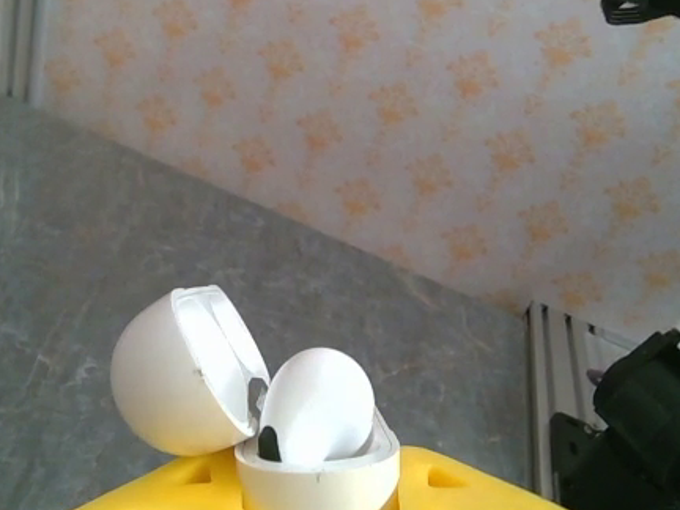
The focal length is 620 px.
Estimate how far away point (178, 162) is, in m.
0.81
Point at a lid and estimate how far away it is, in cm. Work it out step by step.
Location: (189, 375)
Edges: (149, 307), (226, 446)
Apparent span = √((226 - 149)² + (446 - 307)²) = 159 px
Physical span ≈ 1.9 cm
Distance from the camera = focal length × physical span / apparent span = 620 × 1.9 / 159 = 7.4 cm
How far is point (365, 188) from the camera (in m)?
0.75
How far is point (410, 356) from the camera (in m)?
0.57
